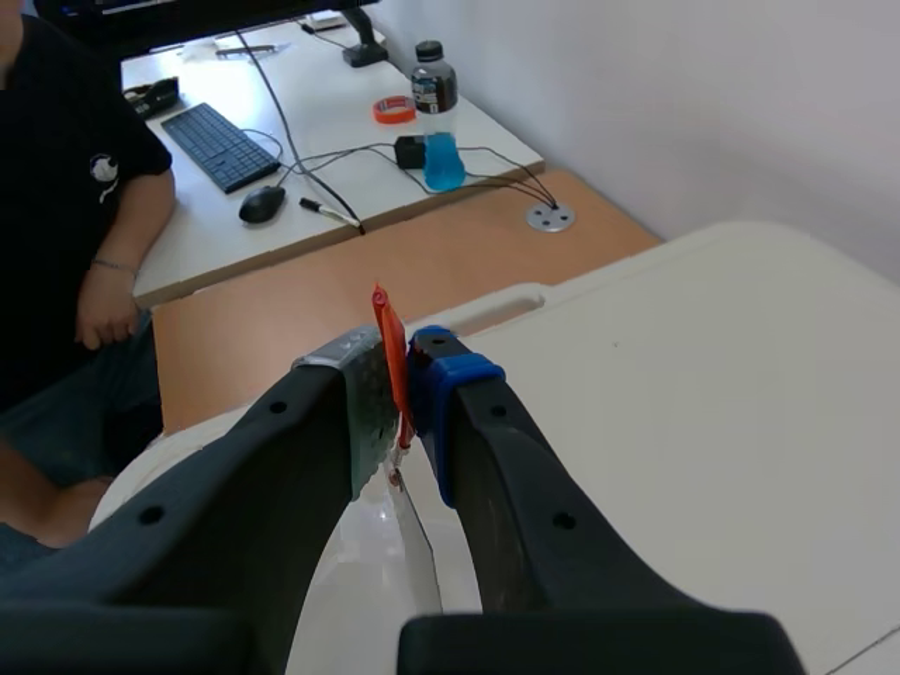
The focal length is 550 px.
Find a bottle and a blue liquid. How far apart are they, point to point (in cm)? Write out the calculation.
Bottle: at (436, 90), depth: about 80.7 cm
Blue liquid: at (445, 172), depth: about 91.9 cm
Offset in the image plane: about 8.9 cm
Depth offset = 91.9 - 80.7 = 11.2 cm
Total distance = sqrt(offset in the image plane^2 + depth offset^2) = sqrt(8.9^2 + 11.2^2) = 14.3 cm
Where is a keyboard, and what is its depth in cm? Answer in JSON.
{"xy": [232, 161], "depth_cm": 103.8}
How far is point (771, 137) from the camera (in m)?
0.57
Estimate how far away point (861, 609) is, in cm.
24.7
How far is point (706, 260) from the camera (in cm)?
41.9
